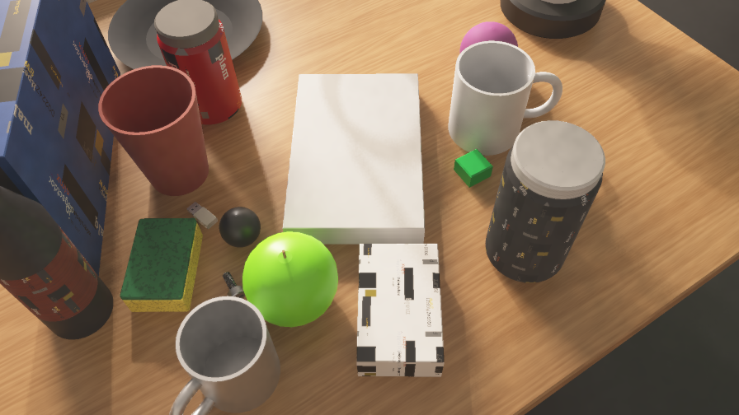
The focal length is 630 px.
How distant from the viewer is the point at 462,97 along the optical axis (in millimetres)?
635

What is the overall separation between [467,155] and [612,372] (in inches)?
30.12

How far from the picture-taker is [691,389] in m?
1.19

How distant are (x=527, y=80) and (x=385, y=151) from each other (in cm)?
16.4

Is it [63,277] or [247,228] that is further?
[247,228]

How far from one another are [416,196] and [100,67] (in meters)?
0.38

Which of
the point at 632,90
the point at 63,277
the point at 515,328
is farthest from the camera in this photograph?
the point at 632,90

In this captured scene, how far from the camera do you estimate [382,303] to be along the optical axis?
546mm

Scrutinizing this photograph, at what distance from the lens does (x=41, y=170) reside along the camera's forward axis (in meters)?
0.51

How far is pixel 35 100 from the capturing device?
0.52 metres

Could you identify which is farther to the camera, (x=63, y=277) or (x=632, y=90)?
(x=632, y=90)

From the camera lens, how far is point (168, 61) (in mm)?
640

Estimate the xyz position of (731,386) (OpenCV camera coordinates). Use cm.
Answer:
(68.8, 34.1, 119.5)

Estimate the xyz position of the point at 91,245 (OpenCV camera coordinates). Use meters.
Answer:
(-0.265, 0.037, 0.600)

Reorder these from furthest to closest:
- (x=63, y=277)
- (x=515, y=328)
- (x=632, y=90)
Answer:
(x=632, y=90)
(x=515, y=328)
(x=63, y=277)

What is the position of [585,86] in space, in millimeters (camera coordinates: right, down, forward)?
(254, -143, 739)

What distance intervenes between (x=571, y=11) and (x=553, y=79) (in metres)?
0.17

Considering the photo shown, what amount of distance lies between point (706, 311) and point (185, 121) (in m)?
1.15

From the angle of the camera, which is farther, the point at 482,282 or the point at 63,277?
the point at 482,282

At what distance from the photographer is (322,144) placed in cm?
65.8

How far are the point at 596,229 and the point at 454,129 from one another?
181 mm

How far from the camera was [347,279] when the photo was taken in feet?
1.97

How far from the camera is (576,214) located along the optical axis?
499 mm
